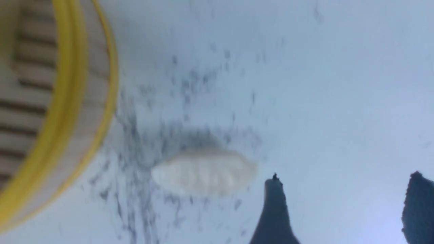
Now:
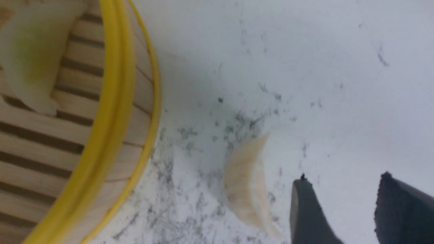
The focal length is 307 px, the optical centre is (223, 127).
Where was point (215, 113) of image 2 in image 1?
[171, 69]
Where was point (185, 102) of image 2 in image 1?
[141, 61]
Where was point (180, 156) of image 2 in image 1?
[141, 111]
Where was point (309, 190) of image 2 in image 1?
on the gripper
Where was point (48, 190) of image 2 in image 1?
[21, 149]
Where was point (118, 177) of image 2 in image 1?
[83, 133]
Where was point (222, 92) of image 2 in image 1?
[176, 48]
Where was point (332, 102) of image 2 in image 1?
[276, 53]
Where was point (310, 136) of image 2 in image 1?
[258, 85]
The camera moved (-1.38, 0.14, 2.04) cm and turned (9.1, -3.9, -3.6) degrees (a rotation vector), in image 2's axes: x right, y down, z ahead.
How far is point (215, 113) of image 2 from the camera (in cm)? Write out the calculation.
Same point in image 1: (171, 69)
Lens distortion: small
Corrected for the turn = (171, 69) rotated by (-9.1, 3.9, 3.6) degrees = (195, 116)
Parallax in x = 195 - 215 = -20 px
Pixels from centre = 195 - 223 = -28 px
Depth = (focal length * move right - pixels from centre * move ahead) / parallax = (307 * (-1.38) - (-28) * 2.04) / (-20) = (-423.66 - (-57.12)) / (-20) = -366.54 / (-20) = 18.3 cm
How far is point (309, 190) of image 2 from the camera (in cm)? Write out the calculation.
Same point in image 1: it moves with the camera, so can't triangulate
Depth by eye ≈ 10.1 cm
